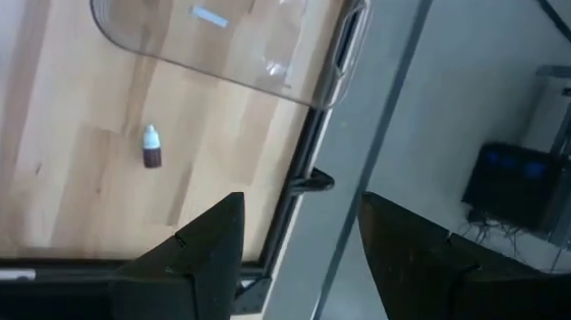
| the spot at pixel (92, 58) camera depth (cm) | 32.1 |
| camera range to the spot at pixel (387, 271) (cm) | 8.7 |
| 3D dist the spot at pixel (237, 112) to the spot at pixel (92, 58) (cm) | 17.0 |
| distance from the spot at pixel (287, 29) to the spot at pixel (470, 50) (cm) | 195.1 |
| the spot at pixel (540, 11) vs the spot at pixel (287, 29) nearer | spot at pixel (287, 29) |
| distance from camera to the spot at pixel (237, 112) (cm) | 42.0 |
